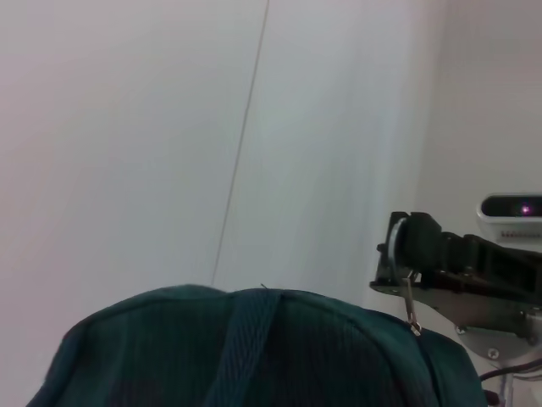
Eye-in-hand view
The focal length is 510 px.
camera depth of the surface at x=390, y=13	1158 millimetres.
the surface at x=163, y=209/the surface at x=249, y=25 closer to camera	The surface at x=163, y=209.
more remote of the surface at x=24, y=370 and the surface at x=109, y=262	The surface at x=109, y=262.
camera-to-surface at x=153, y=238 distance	574 millimetres.
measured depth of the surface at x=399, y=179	1373 millimetres.
